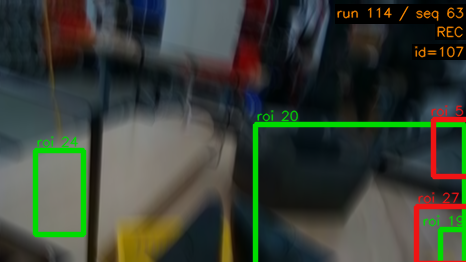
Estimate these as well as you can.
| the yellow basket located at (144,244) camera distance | 296 mm |
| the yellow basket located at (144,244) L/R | left |
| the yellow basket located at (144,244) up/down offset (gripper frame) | 123 mm down |
